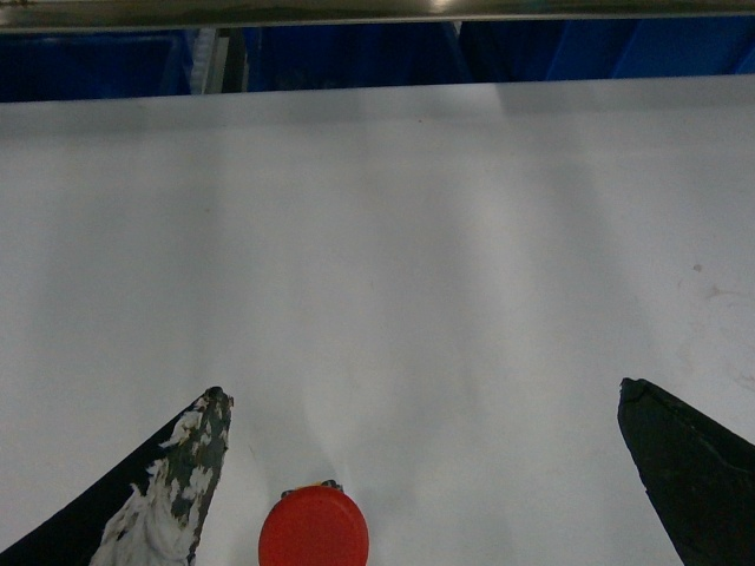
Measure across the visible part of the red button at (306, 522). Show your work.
Real span ≈ 3.3 cm
Edges: (264, 522), (366, 522)
Span in pixels = 366 − 264 = 102 px
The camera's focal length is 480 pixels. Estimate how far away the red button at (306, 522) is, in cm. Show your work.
Depth = focal length × real span ÷ span in pixels = 480 × 3.3 ÷ 102 = 15.5 cm
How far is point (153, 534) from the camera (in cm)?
7.2
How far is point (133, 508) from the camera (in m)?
0.067
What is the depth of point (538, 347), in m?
0.271
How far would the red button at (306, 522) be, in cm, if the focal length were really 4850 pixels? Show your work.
Depth = focal length × real span ÷ span in pixels = 4850 × 3.3 ÷ 102 = 156.9 cm
